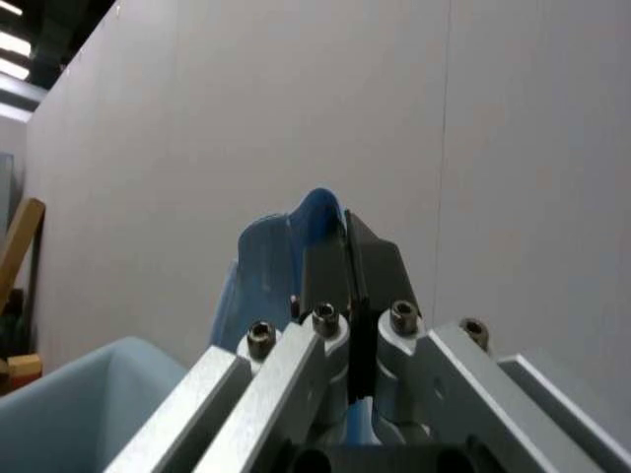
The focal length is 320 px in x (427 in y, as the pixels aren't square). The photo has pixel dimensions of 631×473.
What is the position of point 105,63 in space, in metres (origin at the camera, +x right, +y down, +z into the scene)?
(-1.302, -0.818, 1.993)

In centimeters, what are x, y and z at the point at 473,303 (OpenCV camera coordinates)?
(24.2, 7.3, 47.9)

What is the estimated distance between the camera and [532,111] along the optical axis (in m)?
0.450

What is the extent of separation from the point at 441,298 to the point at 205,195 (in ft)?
2.653

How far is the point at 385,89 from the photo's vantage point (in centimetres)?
63.9

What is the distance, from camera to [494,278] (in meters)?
0.463

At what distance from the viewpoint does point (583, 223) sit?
40.3 centimetres

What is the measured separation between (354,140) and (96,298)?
1682 mm

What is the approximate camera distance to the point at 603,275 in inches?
15.23

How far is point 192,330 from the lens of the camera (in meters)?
1.050

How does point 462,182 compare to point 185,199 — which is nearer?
point 462,182

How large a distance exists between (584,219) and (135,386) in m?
1.216

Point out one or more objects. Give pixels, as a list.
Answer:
- shirt (267, 256)

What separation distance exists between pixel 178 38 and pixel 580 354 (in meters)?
1.457

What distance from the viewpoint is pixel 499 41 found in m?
0.498

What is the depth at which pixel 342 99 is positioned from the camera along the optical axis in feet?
2.339

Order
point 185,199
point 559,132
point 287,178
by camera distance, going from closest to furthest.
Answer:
point 559,132
point 287,178
point 185,199

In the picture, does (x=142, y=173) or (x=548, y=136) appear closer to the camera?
(x=548, y=136)
